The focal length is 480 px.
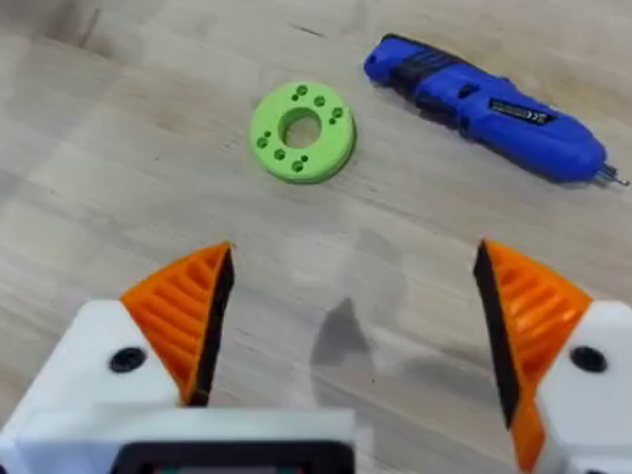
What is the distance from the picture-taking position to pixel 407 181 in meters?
0.406

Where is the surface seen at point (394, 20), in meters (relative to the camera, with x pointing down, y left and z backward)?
(-0.200, -0.072, -0.438)

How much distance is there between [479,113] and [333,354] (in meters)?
0.223

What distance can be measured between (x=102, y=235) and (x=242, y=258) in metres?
0.133

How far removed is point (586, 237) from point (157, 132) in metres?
0.385

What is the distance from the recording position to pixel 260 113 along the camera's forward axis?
16.51 inches

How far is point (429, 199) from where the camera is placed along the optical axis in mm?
399

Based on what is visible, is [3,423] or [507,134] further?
[3,423]

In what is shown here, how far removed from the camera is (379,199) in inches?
16.01

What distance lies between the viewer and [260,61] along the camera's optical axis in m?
0.453

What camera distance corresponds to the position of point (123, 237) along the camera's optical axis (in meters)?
0.440

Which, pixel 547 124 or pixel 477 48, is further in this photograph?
pixel 477 48

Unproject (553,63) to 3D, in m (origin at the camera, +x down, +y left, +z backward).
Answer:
(-0.151, -0.207, -0.405)

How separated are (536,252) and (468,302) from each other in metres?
0.068

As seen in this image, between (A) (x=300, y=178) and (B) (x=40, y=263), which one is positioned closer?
(A) (x=300, y=178)

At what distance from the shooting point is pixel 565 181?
0.364 m

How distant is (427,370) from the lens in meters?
0.373

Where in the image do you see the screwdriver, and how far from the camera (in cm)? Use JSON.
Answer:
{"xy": [485, 107], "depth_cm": 36.3}
